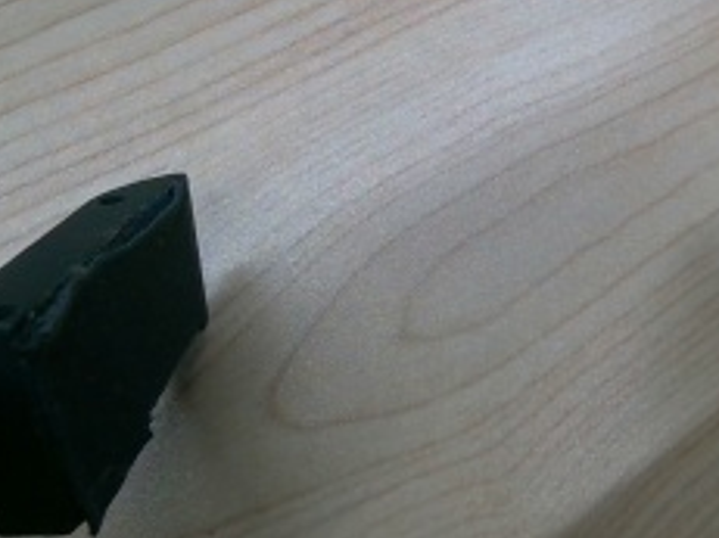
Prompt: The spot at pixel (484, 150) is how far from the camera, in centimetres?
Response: 11.1cm

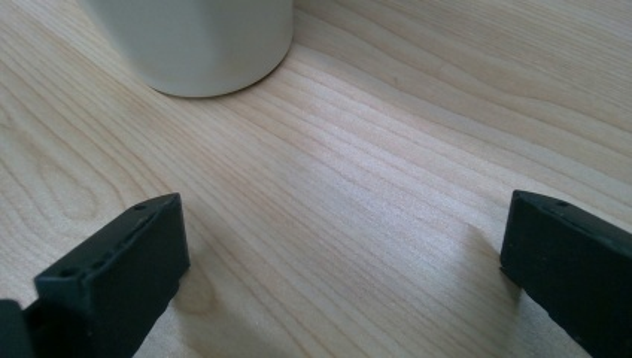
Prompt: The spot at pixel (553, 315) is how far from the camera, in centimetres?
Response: 6.9cm

